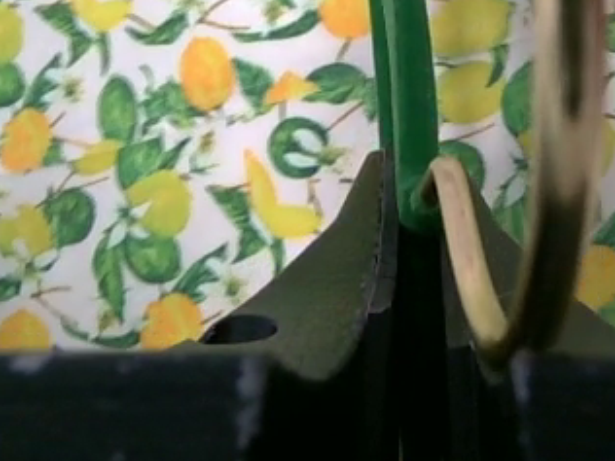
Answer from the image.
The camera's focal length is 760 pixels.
please estimate depth for the spot at (63, 6)
a. 3.083m
b. 0.648m
c. 1.413m
d. 0.297m
Answer: d
Depth estimate for the spot at (174, 306), please.
a. 0.266m
b. 0.391m
Answer: a
What distance separates the spot at (143, 327) from the camera?
a. 0.555m
b. 0.270m
Answer: b
what depth is the spot at (14, 419) at
a. 0.018m
b. 0.038m
Answer: b
What's the difference between how far the spot at (16, 156) is and how far the spot at (250, 135) is from the camera?
a. 0.077m
b. 0.026m
c. 0.015m
d. 0.044m
Answer: d
Is the spot at (80, 193) less than 0.17m from the camera?
a. No
b. Yes
Answer: a
